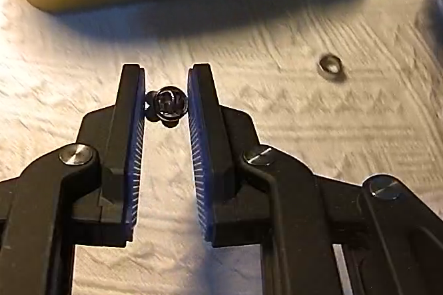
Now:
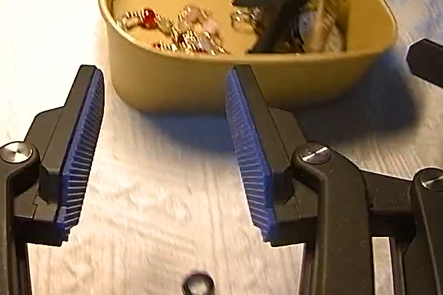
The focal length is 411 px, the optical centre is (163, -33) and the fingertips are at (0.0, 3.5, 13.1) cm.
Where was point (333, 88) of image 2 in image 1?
out of view
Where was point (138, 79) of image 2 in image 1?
out of view
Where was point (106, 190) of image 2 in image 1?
[14, 91]
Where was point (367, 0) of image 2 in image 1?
out of view
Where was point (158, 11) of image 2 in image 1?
out of view
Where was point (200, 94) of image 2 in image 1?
out of view
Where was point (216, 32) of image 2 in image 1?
out of view
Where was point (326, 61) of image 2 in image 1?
out of view
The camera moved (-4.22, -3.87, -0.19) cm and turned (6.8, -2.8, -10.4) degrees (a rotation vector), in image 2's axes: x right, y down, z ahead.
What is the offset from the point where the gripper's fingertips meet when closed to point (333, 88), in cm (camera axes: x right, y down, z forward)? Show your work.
In image 1: out of view, so can't triangulate
Estimated depth ≈ 20.3 cm
Right of the camera ≈ 9.2 cm
Down from the camera ≈ 6.5 cm
From the fingertips = (right, down, depth) − fingertips = (9.2, 6.5, 20.3) − (0.0, 3.5, 13.1) = (9.2, 3.0, 7.2) cm
Is that point where the fingertips would close? no
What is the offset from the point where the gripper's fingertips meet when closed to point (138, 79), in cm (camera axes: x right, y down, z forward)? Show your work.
In image 1: out of view, so can't triangulate
Estimated depth ≈ 18.7 cm
Right of the camera = (x − centre x) × depth / focal length = (138 − 163) × 18.7 / 411 = -1.1 cm
Down from the camera = (y − centre y) × depth / focal length = (79 − (-33)) × 18.7 / 411 = 5.1 cm
From the fingertips = (right, down, depth) − fingertips = (-1.1, 5.1, 18.7) − (0.0, 3.5, 13.1) = (-1.1, 1.6, 5.6) cm
Is that point where the fingertips would close? no
